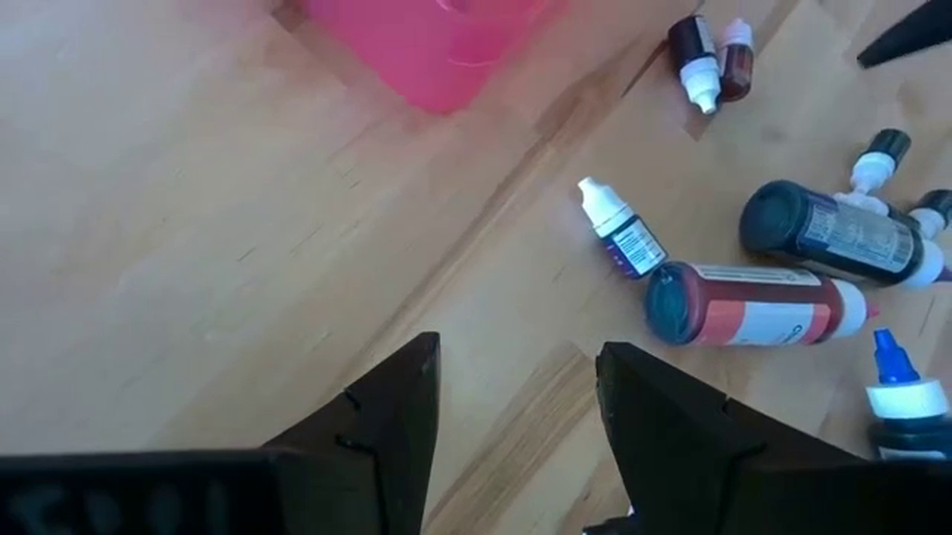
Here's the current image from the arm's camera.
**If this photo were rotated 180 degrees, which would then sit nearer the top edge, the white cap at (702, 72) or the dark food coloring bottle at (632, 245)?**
the dark food coloring bottle

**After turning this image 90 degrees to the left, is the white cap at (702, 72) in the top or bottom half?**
top

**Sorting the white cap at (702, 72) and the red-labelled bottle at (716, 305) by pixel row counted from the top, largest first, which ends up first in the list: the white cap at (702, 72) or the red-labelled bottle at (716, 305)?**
the red-labelled bottle

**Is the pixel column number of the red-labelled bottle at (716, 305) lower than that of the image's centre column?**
no

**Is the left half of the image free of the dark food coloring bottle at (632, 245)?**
yes

